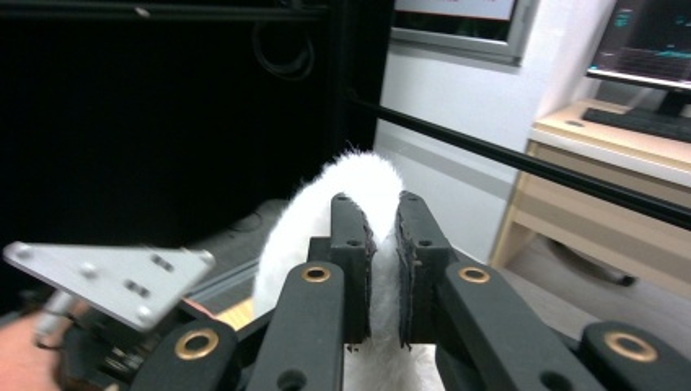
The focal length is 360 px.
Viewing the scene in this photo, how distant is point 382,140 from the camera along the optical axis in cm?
175.0

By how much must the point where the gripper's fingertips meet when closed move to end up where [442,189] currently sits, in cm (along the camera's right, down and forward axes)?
(43.0, -3.1, 148.0)

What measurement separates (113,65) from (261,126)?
58.9 cm

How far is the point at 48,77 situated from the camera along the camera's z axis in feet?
3.178

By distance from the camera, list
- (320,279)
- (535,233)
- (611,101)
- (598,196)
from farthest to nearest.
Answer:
(535,233) → (611,101) → (598,196) → (320,279)

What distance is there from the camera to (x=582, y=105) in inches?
56.15

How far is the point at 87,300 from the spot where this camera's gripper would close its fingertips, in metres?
0.144

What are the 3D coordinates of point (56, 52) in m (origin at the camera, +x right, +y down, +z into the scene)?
(-0.784, -0.387, 0.955)

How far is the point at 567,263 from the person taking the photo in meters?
1.697

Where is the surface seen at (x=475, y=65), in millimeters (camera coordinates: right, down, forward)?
(477, -474, 1292)

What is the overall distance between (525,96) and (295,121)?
94.6cm

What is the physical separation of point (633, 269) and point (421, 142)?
35.04 inches

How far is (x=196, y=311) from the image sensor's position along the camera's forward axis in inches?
9.89

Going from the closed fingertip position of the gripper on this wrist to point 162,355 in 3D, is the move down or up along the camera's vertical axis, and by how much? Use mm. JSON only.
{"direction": "down", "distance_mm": 17}

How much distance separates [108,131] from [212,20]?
1.612ft

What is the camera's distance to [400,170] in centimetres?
173.3

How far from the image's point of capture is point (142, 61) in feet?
3.622

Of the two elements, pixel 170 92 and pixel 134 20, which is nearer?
pixel 134 20

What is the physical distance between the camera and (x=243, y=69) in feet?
4.416

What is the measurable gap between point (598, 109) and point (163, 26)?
1569 mm

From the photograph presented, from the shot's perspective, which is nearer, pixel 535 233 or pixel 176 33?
pixel 176 33

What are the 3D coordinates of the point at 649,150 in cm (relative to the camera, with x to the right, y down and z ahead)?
(90.8, -13.3, 104.8)

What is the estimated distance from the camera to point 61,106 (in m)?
1.020

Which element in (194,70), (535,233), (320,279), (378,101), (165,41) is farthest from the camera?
(535,233)

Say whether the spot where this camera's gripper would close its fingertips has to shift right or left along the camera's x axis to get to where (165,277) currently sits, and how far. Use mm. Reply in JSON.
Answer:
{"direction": "left", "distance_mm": 106}

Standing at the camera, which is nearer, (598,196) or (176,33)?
(598,196)

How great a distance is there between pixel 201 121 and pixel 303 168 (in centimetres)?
60.4
